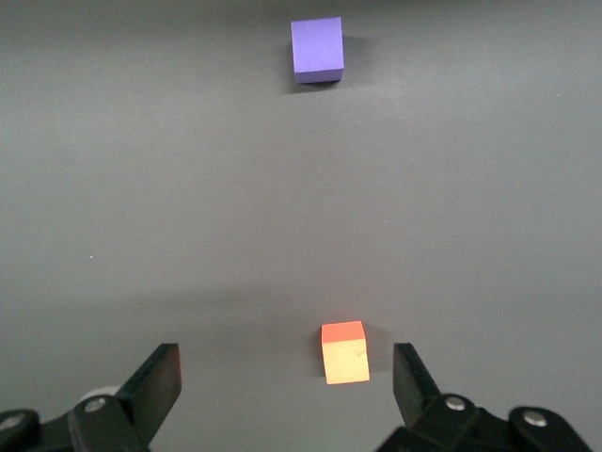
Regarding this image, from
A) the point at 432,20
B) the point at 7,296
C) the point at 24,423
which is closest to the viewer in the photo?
the point at 24,423

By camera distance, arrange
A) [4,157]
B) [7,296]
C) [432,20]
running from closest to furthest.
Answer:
1. [432,20]
2. [4,157]
3. [7,296]

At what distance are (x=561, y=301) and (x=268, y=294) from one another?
1.429 ft

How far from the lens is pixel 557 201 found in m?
0.512

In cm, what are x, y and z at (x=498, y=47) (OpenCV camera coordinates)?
(26.2, -24.2, 48.5)

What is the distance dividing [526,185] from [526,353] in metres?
0.256

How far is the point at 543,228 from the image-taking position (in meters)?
0.519

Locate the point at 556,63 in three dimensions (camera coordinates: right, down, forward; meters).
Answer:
(0.340, -0.220, 0.485)

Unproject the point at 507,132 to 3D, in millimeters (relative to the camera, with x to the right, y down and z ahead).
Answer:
(283, -132, 501)

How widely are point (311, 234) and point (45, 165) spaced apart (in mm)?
410

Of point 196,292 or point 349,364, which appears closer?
point 349,364

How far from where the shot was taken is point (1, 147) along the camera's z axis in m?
0.537

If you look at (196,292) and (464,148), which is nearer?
(464,148)

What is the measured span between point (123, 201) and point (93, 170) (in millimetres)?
62

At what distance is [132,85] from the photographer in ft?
1.686

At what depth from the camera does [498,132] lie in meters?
0.501

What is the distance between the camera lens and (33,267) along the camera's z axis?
56.5cm

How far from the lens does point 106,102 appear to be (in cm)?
51.9

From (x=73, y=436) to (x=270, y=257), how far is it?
448mm

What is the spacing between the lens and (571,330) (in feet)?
1.775

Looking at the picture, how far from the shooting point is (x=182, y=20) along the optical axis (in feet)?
1.631

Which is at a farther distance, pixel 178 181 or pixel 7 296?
pixel 7 296
